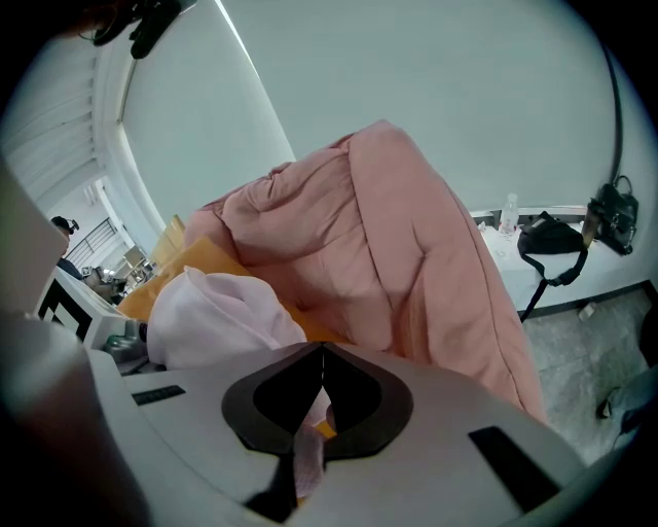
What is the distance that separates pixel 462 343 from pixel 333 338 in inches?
10.37

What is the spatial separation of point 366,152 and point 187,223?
537 mm

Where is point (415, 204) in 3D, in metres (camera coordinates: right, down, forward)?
(0.145, -0.098, 0.223)

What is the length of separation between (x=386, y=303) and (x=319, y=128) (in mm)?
620

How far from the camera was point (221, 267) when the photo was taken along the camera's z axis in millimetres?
274

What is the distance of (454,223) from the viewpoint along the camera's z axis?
18.4 centimetres

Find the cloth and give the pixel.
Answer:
(305, 452)

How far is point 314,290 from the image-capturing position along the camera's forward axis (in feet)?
1.304

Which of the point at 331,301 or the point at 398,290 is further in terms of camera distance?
the point at 331,301

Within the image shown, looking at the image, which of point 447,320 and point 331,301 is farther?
point 331,301

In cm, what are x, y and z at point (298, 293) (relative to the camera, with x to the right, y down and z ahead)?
(-7.6, 7.9, 40.6)

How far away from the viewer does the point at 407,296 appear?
11.02 inches

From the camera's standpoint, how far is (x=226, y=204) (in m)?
0.386

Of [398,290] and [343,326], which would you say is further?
[343,326]

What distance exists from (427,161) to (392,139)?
8.4 cm

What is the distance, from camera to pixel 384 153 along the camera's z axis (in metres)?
0.259

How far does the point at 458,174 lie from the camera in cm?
42.2

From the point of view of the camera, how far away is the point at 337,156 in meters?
0.326
